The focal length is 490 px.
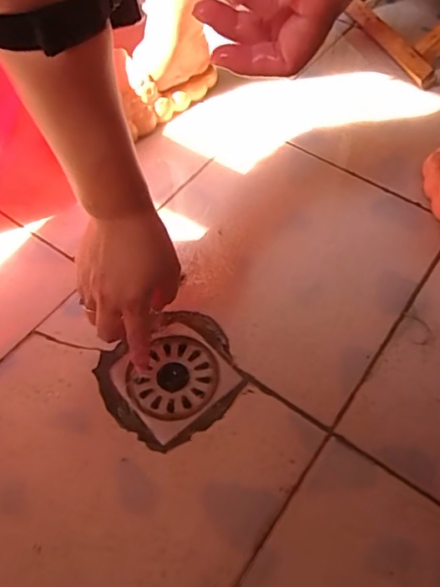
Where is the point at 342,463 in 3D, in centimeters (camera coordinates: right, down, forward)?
(10.8, 14.9, 42.1)

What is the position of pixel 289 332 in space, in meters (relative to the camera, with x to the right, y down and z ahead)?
(0.071, 0.040, 0.497)

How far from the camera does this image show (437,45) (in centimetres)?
68.5

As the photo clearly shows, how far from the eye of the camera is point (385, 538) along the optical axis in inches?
15.21

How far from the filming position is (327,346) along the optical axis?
488mm

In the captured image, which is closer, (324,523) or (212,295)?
(324,523)

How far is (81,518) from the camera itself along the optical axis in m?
0.41

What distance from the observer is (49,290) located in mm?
525

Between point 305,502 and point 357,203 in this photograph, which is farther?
point 357,203

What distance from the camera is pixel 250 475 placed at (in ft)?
1.39

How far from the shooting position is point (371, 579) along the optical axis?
369 millimetres

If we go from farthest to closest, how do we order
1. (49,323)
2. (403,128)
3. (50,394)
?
(403,128), (49,323), (50,394)

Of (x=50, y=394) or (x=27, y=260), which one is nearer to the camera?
(x=50, y=394)

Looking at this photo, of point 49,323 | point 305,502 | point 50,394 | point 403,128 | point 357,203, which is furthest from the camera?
point 403,128

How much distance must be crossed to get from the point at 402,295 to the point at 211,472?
0.27 m

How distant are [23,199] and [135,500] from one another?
1.219ft

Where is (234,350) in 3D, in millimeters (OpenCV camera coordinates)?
(14, 56, 481)

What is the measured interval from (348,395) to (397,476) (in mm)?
81

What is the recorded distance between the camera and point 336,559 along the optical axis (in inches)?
14.92

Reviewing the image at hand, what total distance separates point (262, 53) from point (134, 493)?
0.35m

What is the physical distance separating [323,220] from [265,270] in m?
0.10

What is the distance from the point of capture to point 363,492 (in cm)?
40.7

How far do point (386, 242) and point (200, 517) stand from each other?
0.35m
